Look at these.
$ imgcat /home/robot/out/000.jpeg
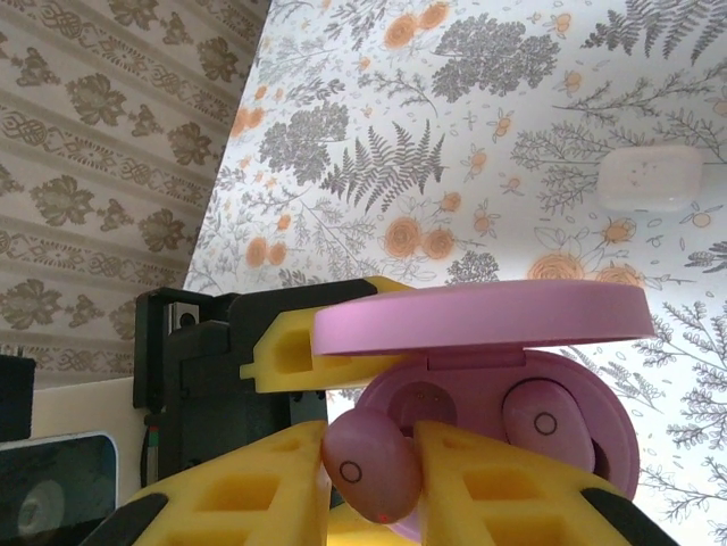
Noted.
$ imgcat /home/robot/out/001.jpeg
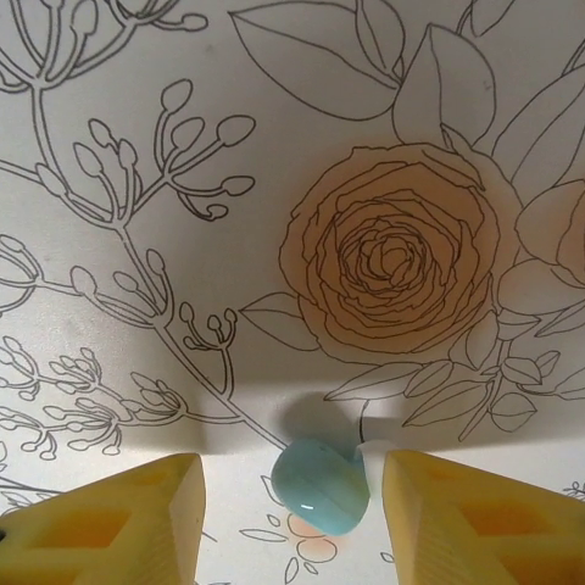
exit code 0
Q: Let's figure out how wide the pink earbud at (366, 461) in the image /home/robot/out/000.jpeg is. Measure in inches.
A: 0.8 inches.
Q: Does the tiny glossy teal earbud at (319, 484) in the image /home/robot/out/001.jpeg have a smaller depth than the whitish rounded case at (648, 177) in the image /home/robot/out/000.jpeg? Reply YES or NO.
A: YES.
